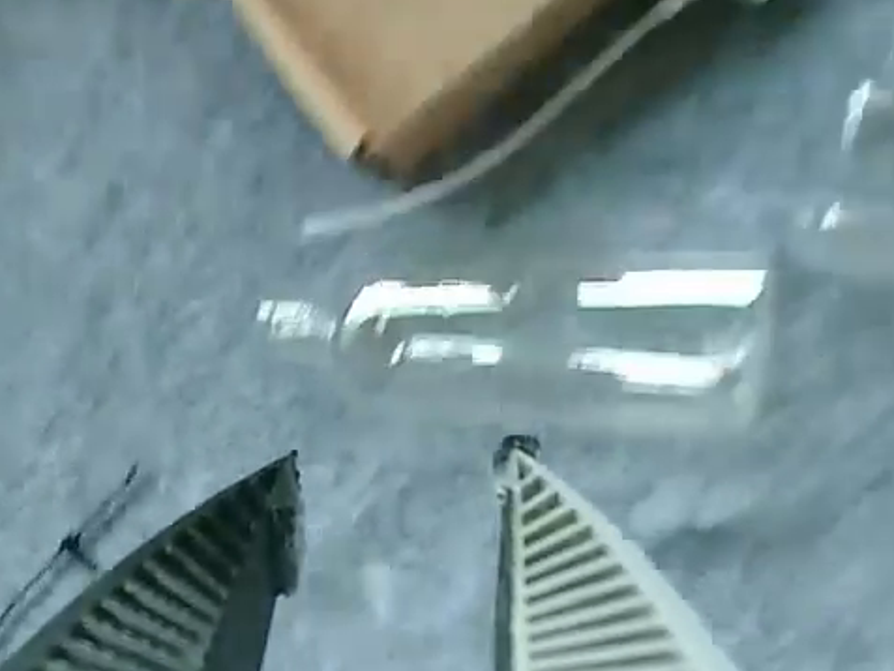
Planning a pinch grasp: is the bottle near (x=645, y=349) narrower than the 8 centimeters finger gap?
Yes
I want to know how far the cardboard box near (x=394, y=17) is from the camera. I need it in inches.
8.3 inches
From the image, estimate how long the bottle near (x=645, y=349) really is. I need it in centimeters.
11.3 centimeters
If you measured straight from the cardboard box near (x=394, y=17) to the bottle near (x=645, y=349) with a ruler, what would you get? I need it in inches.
4.0 inches
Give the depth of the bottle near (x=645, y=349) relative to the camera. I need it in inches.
8.0 inches
